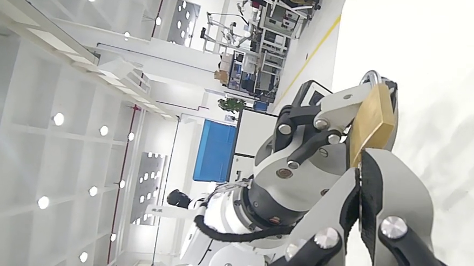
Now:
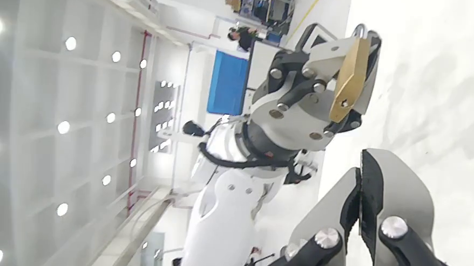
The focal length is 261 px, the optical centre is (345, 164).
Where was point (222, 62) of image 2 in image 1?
[210, 130]
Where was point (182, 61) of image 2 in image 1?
[170, 132]
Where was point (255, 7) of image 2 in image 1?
[242, 80]
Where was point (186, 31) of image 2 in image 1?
[175, 104]
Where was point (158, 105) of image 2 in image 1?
[143, 176]
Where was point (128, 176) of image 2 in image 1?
[107, 251]
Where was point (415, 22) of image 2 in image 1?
[402, 77]
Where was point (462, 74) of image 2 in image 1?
[460, 119]
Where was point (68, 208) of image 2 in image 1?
out of view
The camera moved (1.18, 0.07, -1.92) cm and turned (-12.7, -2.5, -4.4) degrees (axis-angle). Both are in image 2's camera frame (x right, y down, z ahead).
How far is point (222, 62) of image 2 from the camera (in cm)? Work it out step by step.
Match in image 1: (210, 130)
Lens distortion: small
Corrected for the turn = (210, 130) rotated by (12.7, 2.5, 4.4) degrees = (222, 59)
Shift in y = 59 - 62 = -3 px, too small to triangulate
Depth ≈ 179.6 cm
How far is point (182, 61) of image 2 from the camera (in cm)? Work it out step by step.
Match in image 1: (170, 132)
Lens distortion: too large to triangulate
Depth ≈ 529.8 cm
